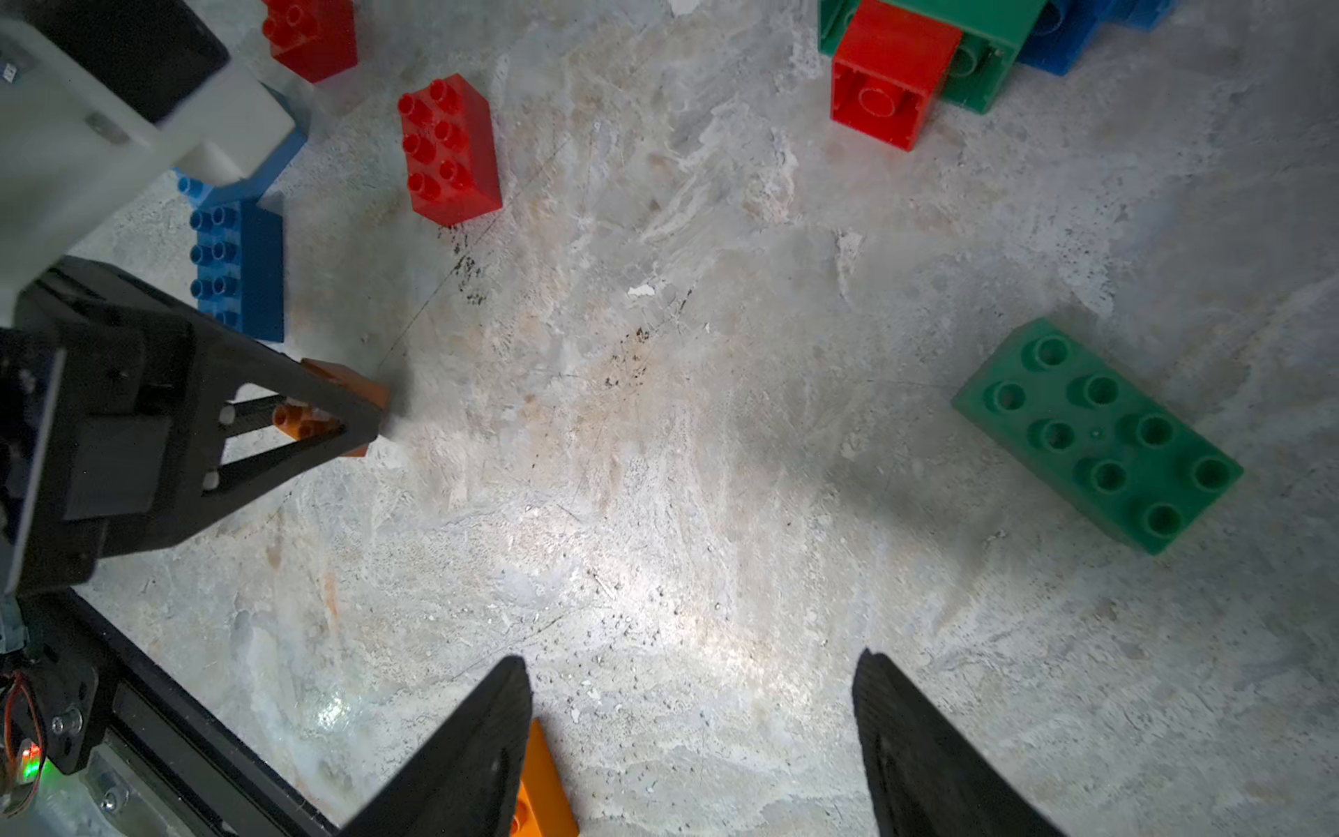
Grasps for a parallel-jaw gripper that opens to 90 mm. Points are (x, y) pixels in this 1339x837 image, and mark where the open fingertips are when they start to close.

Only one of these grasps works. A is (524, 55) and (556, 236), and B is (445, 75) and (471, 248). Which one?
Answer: B

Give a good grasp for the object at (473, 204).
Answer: [[391, 193], [535, 120]]

